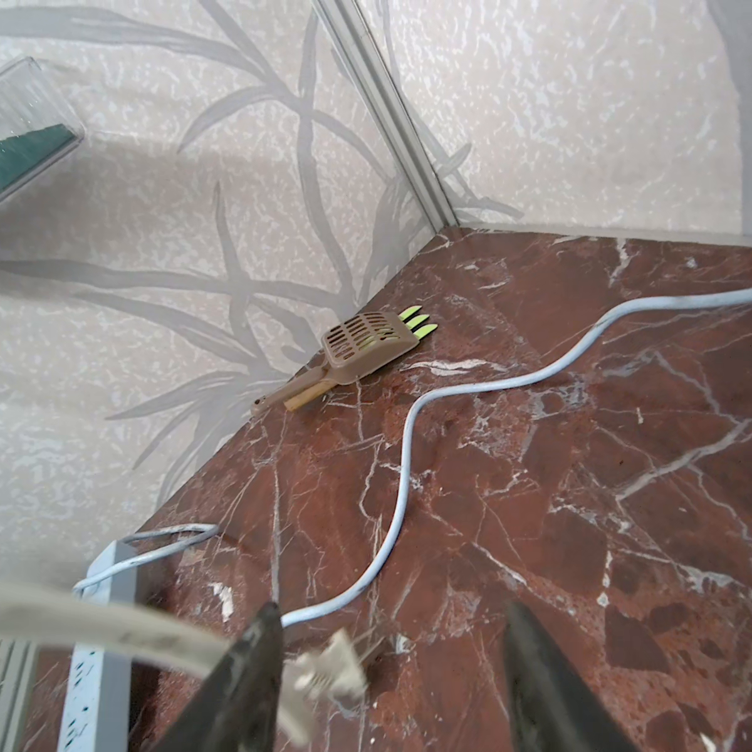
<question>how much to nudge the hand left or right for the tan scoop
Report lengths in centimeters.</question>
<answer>3.2 cm left, roughly.</answer>
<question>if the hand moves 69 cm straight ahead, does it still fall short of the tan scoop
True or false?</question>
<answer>False.</answer>
